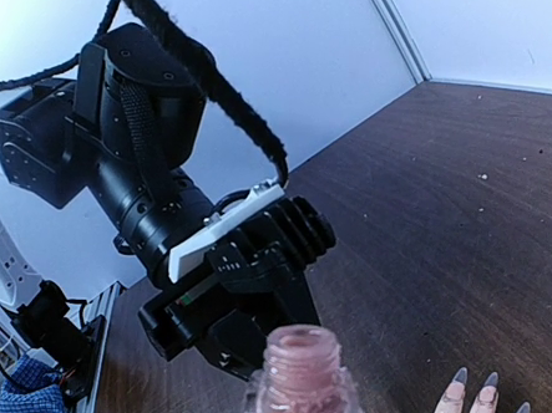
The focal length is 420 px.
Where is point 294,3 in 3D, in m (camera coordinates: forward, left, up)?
(0.709, -0.031, 0.370)

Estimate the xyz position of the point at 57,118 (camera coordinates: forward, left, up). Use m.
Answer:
(0.240, 0.138, 0.056)

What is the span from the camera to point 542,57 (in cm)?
46.0

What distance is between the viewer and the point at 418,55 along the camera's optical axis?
75.8 cm

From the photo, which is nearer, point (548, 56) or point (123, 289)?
point (548, 56)

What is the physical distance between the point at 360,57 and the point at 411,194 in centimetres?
40.9

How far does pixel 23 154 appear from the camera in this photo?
0.24 metres

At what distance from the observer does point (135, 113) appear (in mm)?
192

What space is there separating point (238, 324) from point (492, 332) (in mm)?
177

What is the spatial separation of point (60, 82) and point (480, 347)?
13.70 inches

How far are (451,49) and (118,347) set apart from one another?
0.71 metres

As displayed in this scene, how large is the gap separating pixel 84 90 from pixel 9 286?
0.39 metres

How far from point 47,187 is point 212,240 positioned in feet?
0.52

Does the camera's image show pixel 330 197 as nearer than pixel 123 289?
Yes

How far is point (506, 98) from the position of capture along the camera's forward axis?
1.656 ft

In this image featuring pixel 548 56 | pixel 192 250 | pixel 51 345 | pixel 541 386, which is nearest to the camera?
pixel 192 250

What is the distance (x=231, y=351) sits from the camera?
19.7 centimetres

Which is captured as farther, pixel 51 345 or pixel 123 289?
pixel 123 289

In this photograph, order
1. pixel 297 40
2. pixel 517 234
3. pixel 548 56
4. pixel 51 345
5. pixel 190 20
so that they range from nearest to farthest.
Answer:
pixel 517 234
pixel 548 56
pixel 51 345
pixel 190 20
pixel 297 40

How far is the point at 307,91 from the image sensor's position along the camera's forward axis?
2.472 feet

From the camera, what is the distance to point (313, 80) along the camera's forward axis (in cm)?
75.1

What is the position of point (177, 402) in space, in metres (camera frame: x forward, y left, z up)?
(0.384, 0.100, -0.195)

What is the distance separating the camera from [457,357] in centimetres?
25.5
